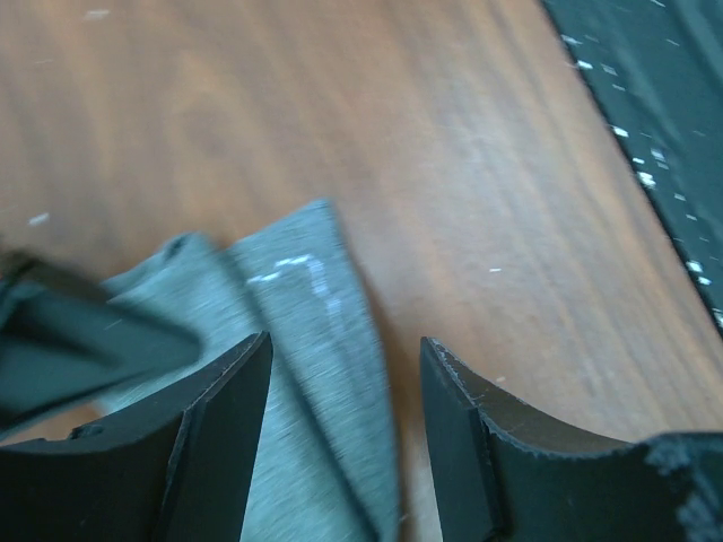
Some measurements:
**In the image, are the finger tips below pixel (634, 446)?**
no

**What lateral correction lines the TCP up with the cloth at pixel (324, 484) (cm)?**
left 1.3 cm

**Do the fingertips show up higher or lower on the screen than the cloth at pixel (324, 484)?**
higher

